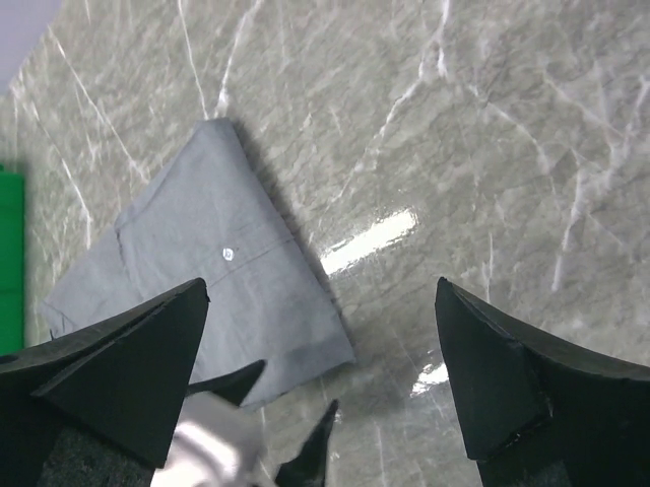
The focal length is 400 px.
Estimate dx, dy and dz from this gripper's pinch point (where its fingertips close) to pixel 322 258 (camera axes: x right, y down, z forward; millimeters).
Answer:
(-4, -4, 210)

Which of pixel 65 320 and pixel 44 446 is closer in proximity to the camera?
pixel 44 446

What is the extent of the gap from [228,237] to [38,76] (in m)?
0.42

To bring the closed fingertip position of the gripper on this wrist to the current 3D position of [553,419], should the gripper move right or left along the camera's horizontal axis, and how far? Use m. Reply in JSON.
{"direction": "right", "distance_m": 0.044}

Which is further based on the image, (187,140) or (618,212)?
(187,140)

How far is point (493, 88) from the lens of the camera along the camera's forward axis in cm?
28.5

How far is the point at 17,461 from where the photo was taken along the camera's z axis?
65mm

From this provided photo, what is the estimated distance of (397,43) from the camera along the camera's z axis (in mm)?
315

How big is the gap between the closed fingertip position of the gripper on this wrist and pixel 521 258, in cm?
19.5

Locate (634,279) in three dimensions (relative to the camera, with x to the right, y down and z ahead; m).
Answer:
(0.194, 0.024, 0.254)

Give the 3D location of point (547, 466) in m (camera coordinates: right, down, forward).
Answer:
(0.040, 0.042, 0.073)

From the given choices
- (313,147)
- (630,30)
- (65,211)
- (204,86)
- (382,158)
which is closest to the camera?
(630,30)

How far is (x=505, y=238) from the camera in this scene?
0.29 meters

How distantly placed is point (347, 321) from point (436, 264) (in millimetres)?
95

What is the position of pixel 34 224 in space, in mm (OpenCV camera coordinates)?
(-438, -25, 578)

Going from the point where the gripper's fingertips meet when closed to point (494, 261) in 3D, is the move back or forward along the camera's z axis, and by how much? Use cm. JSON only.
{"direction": "forward", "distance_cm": 14.4}

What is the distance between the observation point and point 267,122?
0.38m

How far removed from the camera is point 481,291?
0.30 metres

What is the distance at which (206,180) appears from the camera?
38.0 cm

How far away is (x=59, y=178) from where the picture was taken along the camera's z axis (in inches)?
21.31

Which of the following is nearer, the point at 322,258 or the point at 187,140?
the point at 322,258

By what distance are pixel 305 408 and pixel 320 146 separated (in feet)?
0.80

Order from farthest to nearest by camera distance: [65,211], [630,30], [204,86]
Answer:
1. [65,211]
2. [204,86]
3. [630,30]

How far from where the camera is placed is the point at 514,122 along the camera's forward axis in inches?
11.04

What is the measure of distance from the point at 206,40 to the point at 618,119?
14.55 inches

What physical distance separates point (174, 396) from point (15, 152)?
2.161 ft

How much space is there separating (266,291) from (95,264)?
0.28 metres
